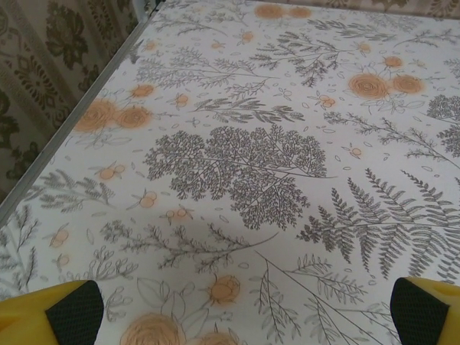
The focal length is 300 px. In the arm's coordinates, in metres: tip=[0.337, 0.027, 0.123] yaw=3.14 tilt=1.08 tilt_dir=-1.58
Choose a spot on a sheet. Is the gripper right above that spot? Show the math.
Sheet: pixel (273, 161)
Where the gripper would land: (244, 343)
Gap right in the image ≈ 0.028 m
Gap up in the image ≈ 0.141 m
Image right, in the arm's axes = (cos(yaw), sin(yaw)) = (cos(3.14), sin(3.14)) = (-1.000, 0.002)
Image up, in the arm's axes = (-sin(yaw), cos(yaw)) = (-0.002, -1.000)
Move = gap right × image right + gap up × image up = 0.028 × (-1.000, 0.002) + 0.141 × (-0.002, -1.000) = (-0.028, -0.141) m
Target = tip + move = (0.337, 0.027) + (-0.028, -0.141) = (0.309, -0.114) m
Distance to move = √((-0.028)² + (-0.141)²) = 0.144 m
Lined up (within 0.02 m)? 0.144 ≥ 0.02, so no
